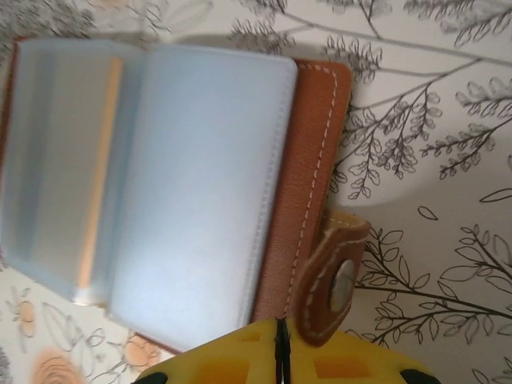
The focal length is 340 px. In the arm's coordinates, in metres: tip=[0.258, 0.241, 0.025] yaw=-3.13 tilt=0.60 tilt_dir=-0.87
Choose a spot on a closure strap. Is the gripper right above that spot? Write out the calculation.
Closure strap: pixel (331, 279)
Where the gripper would land: (300, 318)
Gap right in the picture ~ 0.014 m
Gap up in the picture ~ 0.015 m
Picture right, in the arm's axes = (cos(yaw), sin(yaw)) = (cos(-3.13), sin(-3.13)) = (-1.000, -0.012)
Picture up, in the arm's axes = (-sin(yaw), cos(yaw)) = (0.012, -1.000)
Move = gap right * picture right + gap up * picture up = 0.014 * (-1.000, -0.012) + 0.015 * (0.012, -1.000) = (-0.014, -0.015) m
New position = tip + move = (0.258, 0.241) + (-0.014, -0.015) = (0.244, 0.226) m
Length of the move = sqrt((-0.014)**2 + (-0.015)**2) = 0.021 m
Lined up (within 0.02 m)? 0.021 >= 0.02, so no
